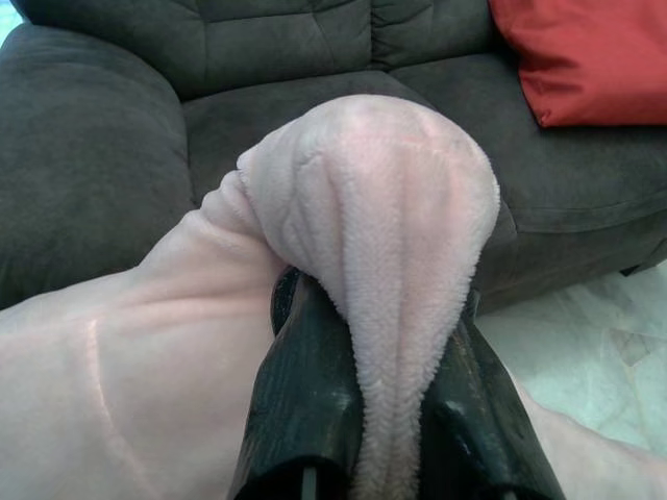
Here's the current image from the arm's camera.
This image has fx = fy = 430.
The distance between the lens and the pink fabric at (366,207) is 6.1 centimeters.
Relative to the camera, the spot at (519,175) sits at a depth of 72.9 centimeters.
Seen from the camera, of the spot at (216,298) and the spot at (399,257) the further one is the spot at (216,298).
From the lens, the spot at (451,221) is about 6.4 centimeters away.
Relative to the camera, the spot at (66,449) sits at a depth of 10.6 centimeters.
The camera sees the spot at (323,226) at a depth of 6.4 centimeters.
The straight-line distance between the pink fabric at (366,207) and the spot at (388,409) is 2.8 centimeters.
